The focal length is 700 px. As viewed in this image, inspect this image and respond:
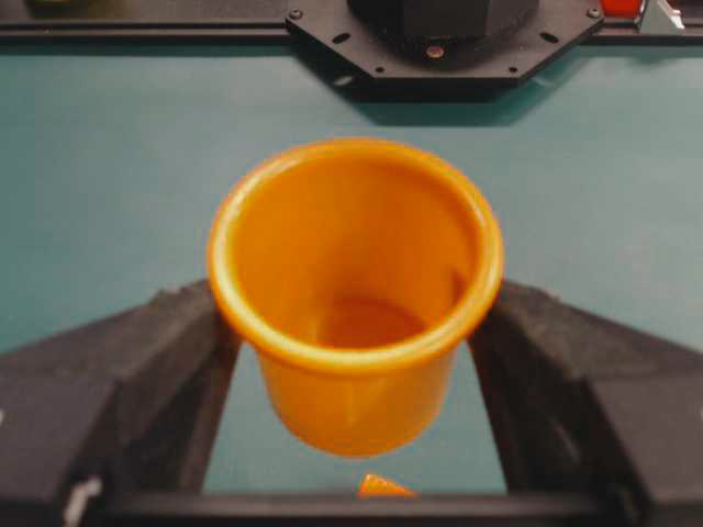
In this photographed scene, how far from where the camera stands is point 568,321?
0.387 ft

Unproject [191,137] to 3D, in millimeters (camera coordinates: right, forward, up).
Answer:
(-90, 425, 73)

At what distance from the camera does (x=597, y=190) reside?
38.6 cm

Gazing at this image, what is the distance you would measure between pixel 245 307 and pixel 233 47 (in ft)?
1.265

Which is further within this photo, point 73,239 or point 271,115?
point 271,115

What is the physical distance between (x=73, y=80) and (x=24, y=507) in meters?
0.429

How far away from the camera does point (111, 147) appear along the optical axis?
1.391 ft

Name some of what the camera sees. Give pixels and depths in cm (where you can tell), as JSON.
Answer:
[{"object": "block", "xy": [383, 483], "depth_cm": 27.6}, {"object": "cup", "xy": [357, 296]}]

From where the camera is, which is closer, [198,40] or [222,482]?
[222,482]

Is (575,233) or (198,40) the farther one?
(198,40)

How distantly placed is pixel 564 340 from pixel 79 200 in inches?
13.64

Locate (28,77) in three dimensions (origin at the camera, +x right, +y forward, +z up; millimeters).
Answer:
(-209, 468, 122)

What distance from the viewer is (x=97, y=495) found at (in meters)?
0.092

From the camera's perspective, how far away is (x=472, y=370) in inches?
12.77

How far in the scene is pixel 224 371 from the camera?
0.493 feet

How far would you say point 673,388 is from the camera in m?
0.090

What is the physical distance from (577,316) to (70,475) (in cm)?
8.4

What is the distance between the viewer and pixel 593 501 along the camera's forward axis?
0.304ft
